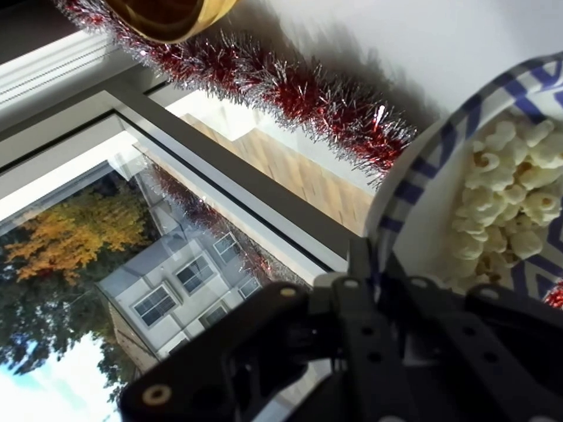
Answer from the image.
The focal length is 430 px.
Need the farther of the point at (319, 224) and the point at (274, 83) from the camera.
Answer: The point at (319, 224)
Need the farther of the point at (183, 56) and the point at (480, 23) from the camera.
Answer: The point at (183, 56)
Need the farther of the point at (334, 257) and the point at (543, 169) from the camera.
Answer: The point at (334, 257)
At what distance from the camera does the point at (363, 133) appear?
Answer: 43.8cm
